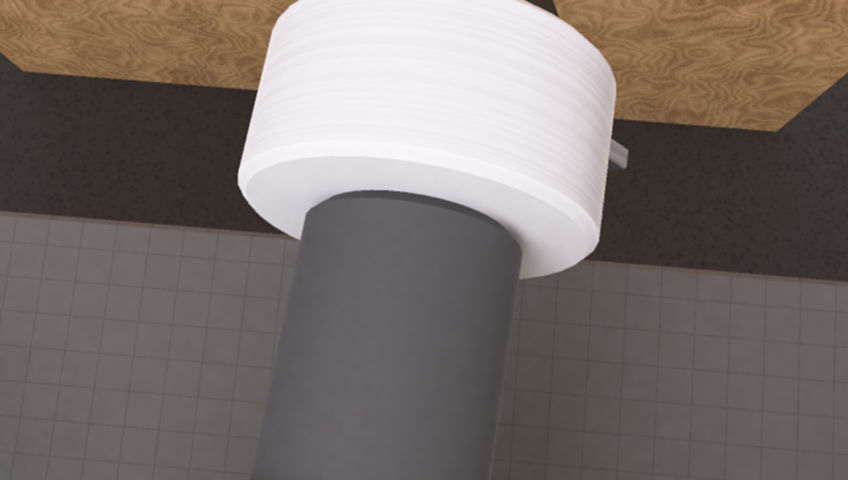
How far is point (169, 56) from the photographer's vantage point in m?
1.108

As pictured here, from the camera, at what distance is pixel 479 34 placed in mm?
194

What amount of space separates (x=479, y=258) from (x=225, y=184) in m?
1.013

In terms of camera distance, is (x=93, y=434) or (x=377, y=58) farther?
(x=93, y=434)

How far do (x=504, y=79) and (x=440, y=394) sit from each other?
61 mm

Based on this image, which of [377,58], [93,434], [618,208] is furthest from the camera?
[618,208]

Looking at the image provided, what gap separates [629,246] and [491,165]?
3.285ft

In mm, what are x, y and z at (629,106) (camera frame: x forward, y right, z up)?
(1141, 233, 152)

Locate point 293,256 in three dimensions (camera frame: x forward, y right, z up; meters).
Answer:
(0.351, -0.046, -0.006)

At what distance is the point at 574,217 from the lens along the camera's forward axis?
20.3 cm

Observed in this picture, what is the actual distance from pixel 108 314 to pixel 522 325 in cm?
14.3

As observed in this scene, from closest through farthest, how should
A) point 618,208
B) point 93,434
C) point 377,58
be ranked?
point 377,58 < point 93,434 < point 618,208

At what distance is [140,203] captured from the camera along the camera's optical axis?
1.179 metres

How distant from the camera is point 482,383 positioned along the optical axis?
7.79 inches

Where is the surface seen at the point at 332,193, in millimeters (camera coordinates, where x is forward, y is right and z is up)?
(212, -19, 10)

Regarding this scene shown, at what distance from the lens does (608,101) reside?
0.216 m

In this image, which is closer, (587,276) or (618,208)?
(587,276)

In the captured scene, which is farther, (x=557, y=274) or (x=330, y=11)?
(x=557, y=274)

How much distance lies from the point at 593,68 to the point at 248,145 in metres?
0.074

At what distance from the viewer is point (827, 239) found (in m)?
1.162

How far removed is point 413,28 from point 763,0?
72.2 cm

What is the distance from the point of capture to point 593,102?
208mm

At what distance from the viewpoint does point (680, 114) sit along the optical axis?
3.783ft
